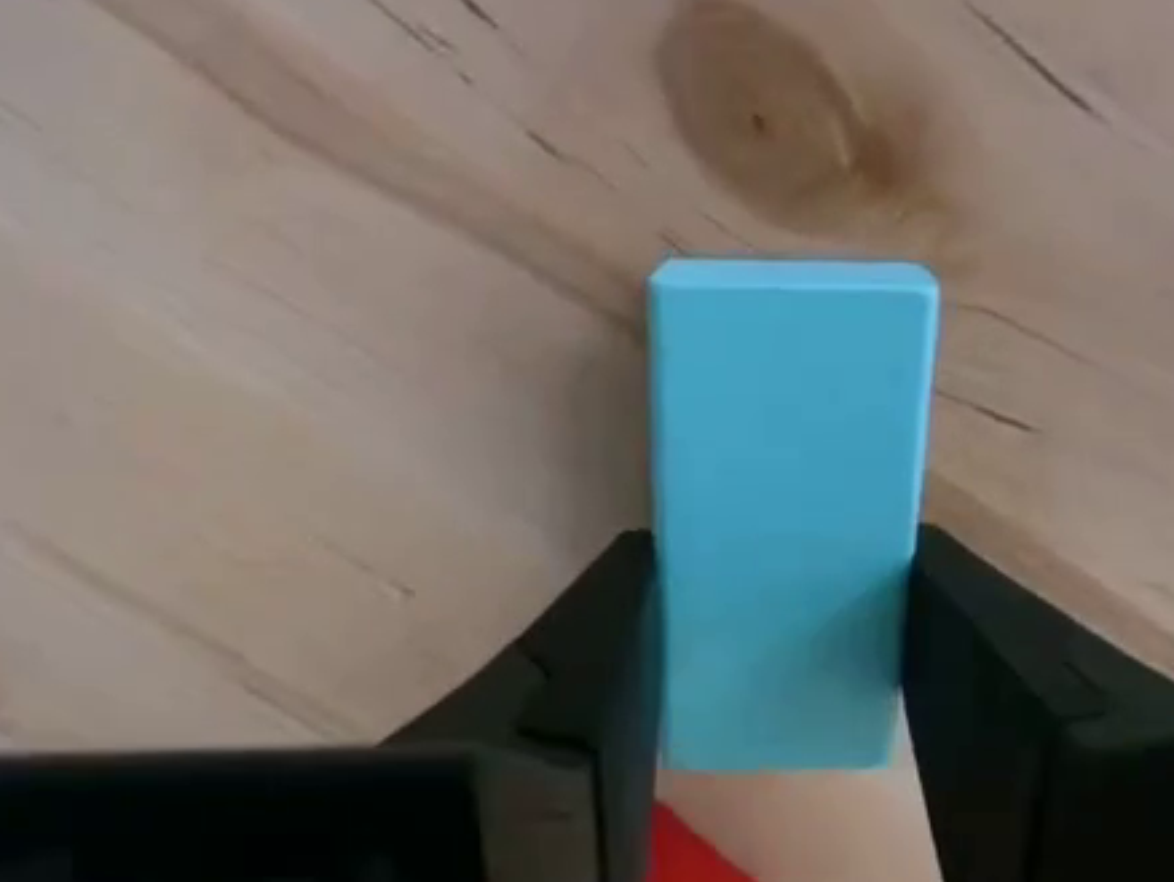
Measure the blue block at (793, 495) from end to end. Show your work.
Actual size ≈ 5.9 cm
Edge pixels: (793, 264), (793, 768)
Size in pixels = 768 - 264 = 504 px
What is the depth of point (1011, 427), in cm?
10.2
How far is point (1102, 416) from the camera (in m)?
0.100
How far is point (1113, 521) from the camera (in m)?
0.104
